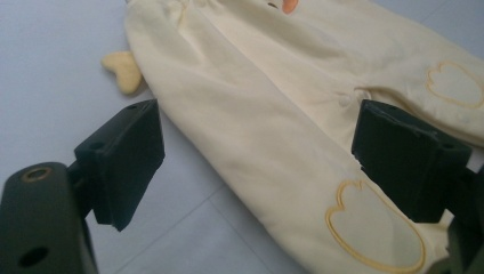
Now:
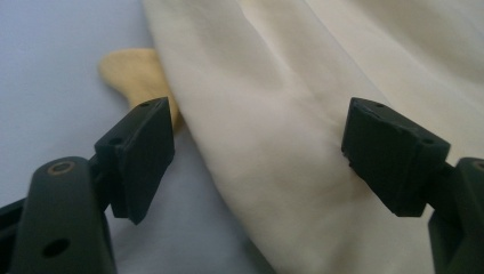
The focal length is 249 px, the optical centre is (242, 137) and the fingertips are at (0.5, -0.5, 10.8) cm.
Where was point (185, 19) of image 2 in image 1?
[148, 34]
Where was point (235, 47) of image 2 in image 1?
[175, 45]
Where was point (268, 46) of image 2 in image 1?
[194, 44]
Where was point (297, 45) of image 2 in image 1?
[210, 43]
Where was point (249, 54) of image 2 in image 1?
[182, 47]
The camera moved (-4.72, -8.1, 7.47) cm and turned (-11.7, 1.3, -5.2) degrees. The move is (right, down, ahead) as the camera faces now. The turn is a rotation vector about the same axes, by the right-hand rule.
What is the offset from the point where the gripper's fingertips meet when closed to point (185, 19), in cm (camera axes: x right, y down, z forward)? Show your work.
Match in image 1: (148, 34)
Lens distortion: small
With the camera's turn undone = (148, 34) rotated by (11.7, -1.3, 5.2) degrees = (143, -43)
Disparity in y = -43 - 19 = -62 px
Pixels from centre = -43 - 137 = -180 px
Depth = (focal length * move down - pixels from centre * move ahead) / disparity = (249 * (-8.1) - (-180) * 7.47) / (-62) = (-2016.9 - (-1344.6)) / (-62) = -672.3 / (-62) = 10.8 cm
Right of the camera = (x - centre x) * depth / focal length = (185 - 242) * 10.8 / 249 = -2.5 cm
Down from the camera = (y - centre y) * depth / focal length = (19 - 137) * 10.8 / 249 = -5.1 cm
Offset = (right, down, depth) - fingertips = (-2.5, -5.1, 10.8) - (0.5, -0.5, 10.8) = (-3.0, -4.6, 0.0) cm
Between the fingers? no
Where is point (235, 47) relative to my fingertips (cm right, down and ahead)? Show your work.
Match in image 1: (175, 45)
Lens distortion: small
With the camera's turn undone = (175, 45) rotated by (11.7, -1.3, 5.2) degrees = (173, -26)
Disparity in y = -26 - 47 = -73 px
Pixels from centre = -26 - 137 = -163 px
Depth = (focal length * move down - pixels from centre * move ahead) / disparity = (249 * (-8.1) - (-163) * 7.47) / (-73) = (-2016.9 - (-1217.61)) / (-73) = -799.29 / (-73) = 10.9 cm
Right of the camera = (x - centre x) * depth / focal length = (235 - 242) * 10.9 / 249 = -0.3 cm
Down from the camera = (y - centre y) * depth / focal length = (47 - 137) * 10.9 / 249 = -3.9 cm
Offset = (right, down, depth) - fingertips = (-0.3, -3.9, 10.9) - (0.5, -0.5, 10.8) = (-0.8, -3.4, 0.1) cm
Between the fingers? no
